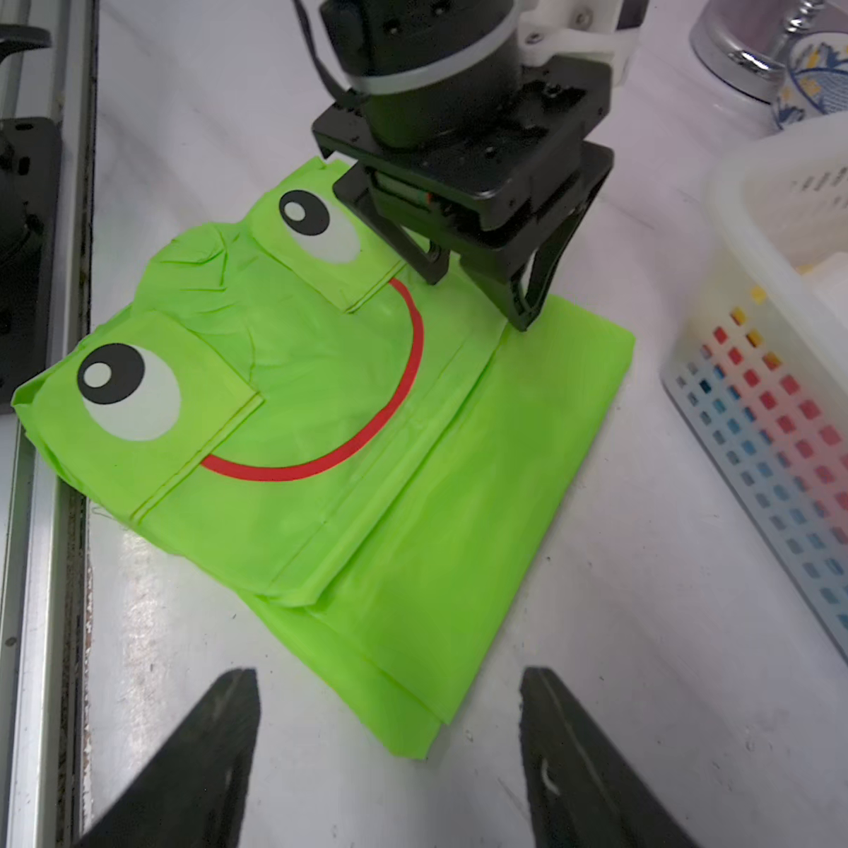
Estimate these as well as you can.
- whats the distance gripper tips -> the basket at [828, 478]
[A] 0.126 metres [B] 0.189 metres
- B
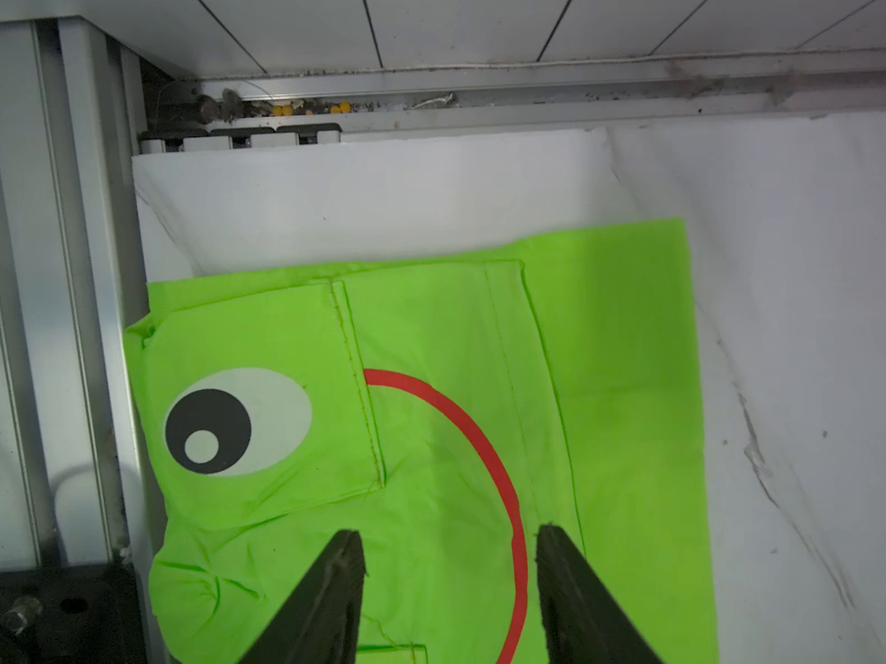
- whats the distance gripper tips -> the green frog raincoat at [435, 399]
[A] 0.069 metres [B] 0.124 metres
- A
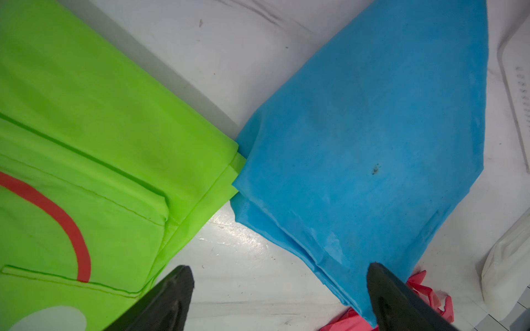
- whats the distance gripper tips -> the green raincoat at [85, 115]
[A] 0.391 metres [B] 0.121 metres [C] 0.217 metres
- B
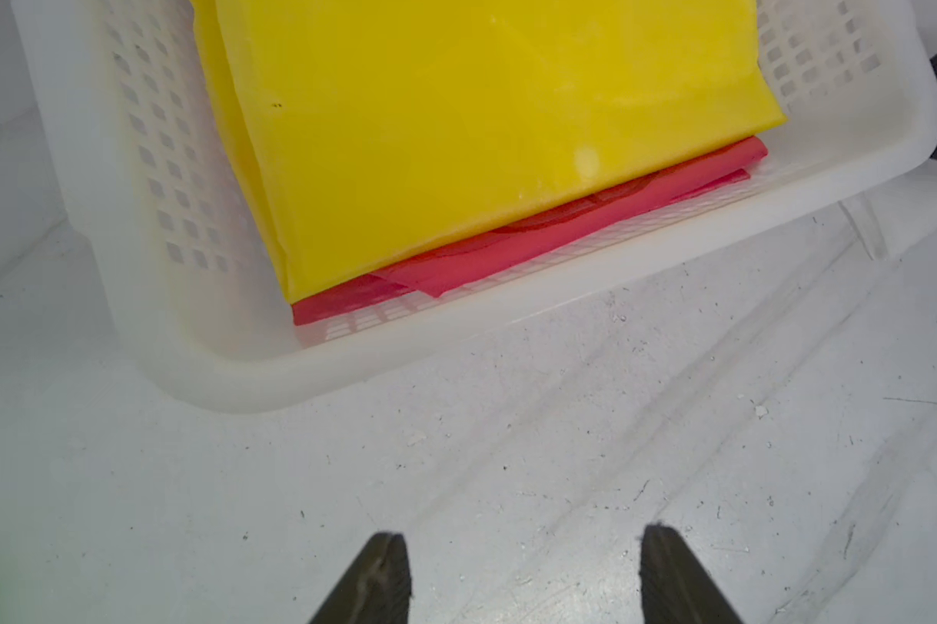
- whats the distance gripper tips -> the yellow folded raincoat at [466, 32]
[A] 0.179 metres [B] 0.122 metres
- A
